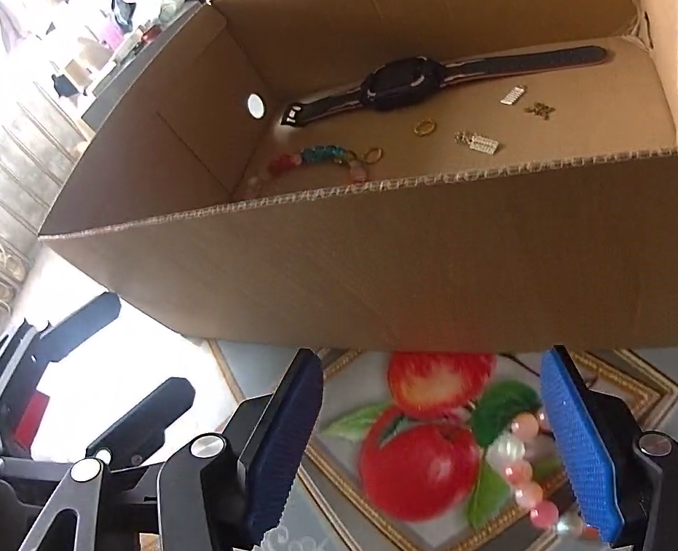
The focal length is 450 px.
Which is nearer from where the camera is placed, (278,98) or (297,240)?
(297,240)

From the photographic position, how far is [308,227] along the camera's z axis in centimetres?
10.5

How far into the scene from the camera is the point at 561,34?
0.749ft

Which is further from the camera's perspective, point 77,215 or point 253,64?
point 253,64

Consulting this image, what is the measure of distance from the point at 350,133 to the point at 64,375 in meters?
0.318

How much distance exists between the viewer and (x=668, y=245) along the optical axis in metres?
0.077

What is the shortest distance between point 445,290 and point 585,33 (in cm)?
22.5

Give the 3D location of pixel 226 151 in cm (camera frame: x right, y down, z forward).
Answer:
(-8.4, -8.7, 31.0)

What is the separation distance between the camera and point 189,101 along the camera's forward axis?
279mm

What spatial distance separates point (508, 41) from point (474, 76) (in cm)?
3.7

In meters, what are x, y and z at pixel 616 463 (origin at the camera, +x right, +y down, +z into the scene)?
(0.047, 0.035, 0.063)

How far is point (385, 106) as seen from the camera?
27.3 cm

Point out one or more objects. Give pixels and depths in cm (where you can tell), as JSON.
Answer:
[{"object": "box", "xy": [460, 265], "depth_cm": 10.4}, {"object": "gold ring", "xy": [424, 127]}, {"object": "black watch", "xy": [409, 86], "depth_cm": 26.0}, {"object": "beaded bracelet", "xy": [318, 156]}]

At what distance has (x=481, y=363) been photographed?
170 mm

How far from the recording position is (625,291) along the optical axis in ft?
0.317

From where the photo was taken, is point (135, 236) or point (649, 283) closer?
point (649, 283)

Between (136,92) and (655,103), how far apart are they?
0.302 m

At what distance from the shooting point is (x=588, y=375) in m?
0.145
